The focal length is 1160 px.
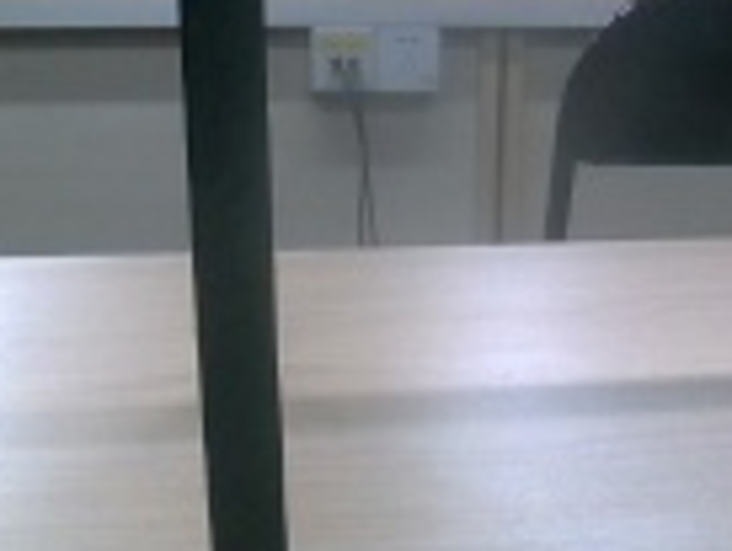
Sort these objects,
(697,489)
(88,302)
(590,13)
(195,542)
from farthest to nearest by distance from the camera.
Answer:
(590,13)
(88,302)
(697,489)
(195,542)

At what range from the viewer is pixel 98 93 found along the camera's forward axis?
1.515 metres

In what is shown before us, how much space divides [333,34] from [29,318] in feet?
3.663

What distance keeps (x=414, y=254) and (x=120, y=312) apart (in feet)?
0.475

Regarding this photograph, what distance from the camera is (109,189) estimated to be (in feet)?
5.078

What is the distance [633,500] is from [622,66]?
2.275 ft

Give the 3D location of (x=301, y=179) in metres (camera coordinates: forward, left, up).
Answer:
(1.567, 0.084, 0.127)

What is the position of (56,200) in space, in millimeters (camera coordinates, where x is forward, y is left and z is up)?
(1545, 404, 96)

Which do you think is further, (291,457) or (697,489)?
(291,457)

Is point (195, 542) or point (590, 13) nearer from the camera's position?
point (195, 542)

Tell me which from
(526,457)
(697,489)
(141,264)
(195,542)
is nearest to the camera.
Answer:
(195,542)

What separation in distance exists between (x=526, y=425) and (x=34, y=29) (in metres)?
1.282

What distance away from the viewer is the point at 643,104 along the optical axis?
96.2 centimetres

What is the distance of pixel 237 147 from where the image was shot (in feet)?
0.587

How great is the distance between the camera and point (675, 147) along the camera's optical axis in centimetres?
99.1

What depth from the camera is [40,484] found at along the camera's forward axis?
1.022ft

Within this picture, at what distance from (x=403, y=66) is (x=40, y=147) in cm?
48.2

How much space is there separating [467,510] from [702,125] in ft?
2.474

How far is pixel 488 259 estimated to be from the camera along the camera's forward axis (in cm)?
53.0

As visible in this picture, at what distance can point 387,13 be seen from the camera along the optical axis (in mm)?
1519

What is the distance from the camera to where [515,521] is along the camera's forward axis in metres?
0.288

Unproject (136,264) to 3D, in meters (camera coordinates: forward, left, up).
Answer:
(0.529, 0.103, 0.004)
